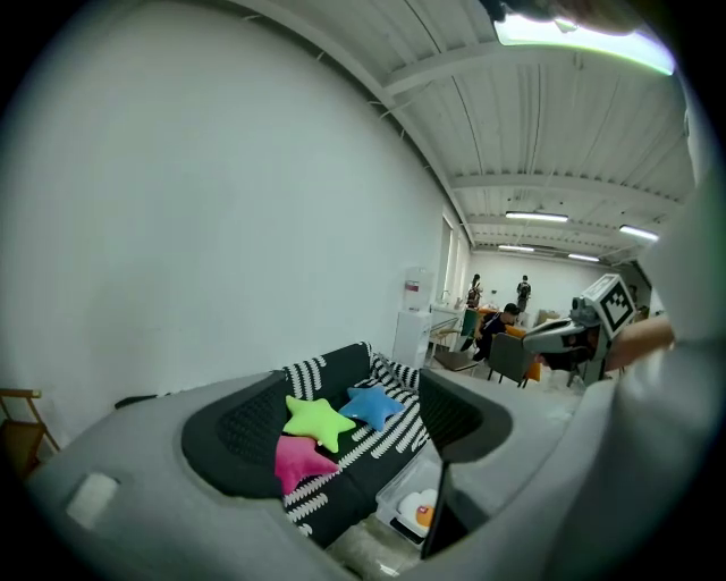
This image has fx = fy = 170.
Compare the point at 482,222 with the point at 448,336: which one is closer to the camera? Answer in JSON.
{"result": "point at 448,336"}
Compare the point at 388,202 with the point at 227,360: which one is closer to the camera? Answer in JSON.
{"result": "point at 227,360"}
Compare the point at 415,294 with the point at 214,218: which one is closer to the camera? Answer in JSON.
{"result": "point at 214,218"}
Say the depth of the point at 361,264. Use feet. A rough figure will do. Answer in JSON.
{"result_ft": 4}
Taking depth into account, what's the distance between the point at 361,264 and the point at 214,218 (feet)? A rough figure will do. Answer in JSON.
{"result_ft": 3}
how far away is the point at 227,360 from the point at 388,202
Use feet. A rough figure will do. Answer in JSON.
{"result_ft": 5}
